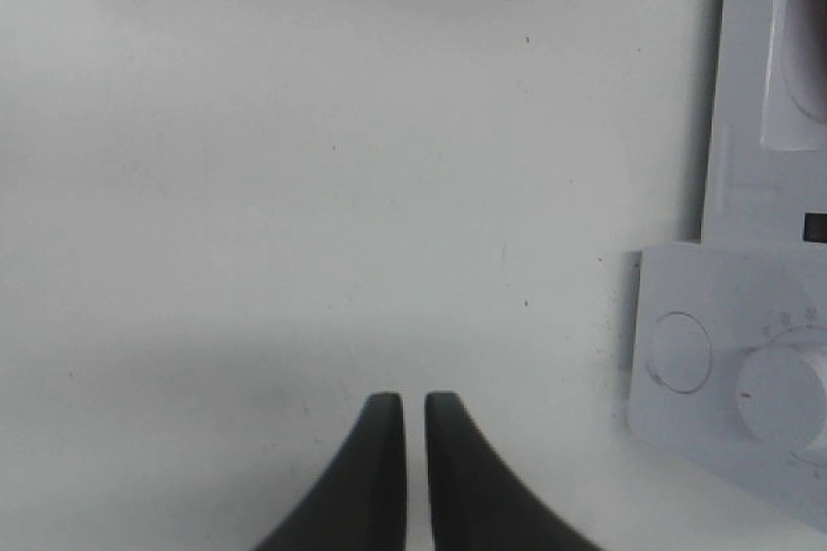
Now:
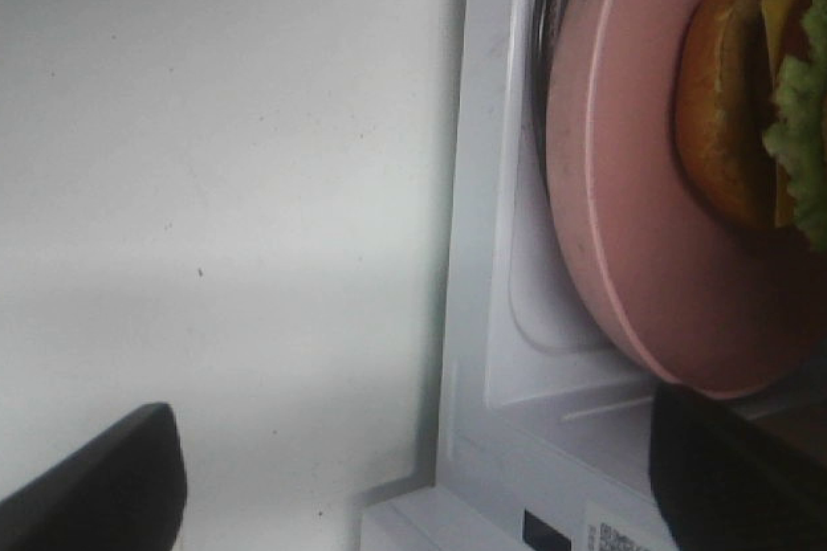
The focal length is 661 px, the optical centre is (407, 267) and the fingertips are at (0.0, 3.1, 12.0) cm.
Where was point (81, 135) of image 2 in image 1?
out of view
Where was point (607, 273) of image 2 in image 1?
out of view
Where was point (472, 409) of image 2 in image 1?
[746, 157]
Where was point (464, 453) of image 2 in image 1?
[736, 199]
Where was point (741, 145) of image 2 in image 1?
out of view
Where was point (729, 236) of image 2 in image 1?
out of view
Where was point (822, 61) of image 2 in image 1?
out of view
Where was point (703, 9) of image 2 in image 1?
out of view
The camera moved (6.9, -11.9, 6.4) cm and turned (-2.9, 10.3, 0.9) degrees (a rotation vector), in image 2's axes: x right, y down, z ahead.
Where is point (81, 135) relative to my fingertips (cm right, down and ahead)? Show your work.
Match in image 1: out of view, so can't triangulate
Depth ≈ 19.0 cm
Right of the camera = (x - centre x) · depth / focal length = (81 - 407) · 19.0 / 661 = -9.4 cm
Down from the camera = (y - centre y) · depth / focal length = (135 - 267) · 19.0 / 661 = -3.8 cm
Offset = (right, down, depth) - fingertips = (-9.4, -3.8, 19.0) - (0.0, 3.1, 12.0) = (-9.4, -6.9, 7.0) cm
Would closing now pinch that exact spot? no
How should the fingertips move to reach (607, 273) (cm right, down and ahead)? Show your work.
Match in image 1: out of view, so can't triangulate
Depth ≈ 20.6 cm
Right of the camera = (x - centre x) · depth / focal length = (607 - 407) · 20.6 / 661 = 6.2 cm
Down from the camera = (y - centre y) · depth / focal length = (273 - 267) · 20.6 / 661 = 0.2 cm
Offset = (right, down, depth) - fingertips = (6.2, 0.2, 20.6) - (0.0, 3.1, 12.0) = (6.2, -2.9, 8.6) cm
Would closing now pinch that exact spot? no
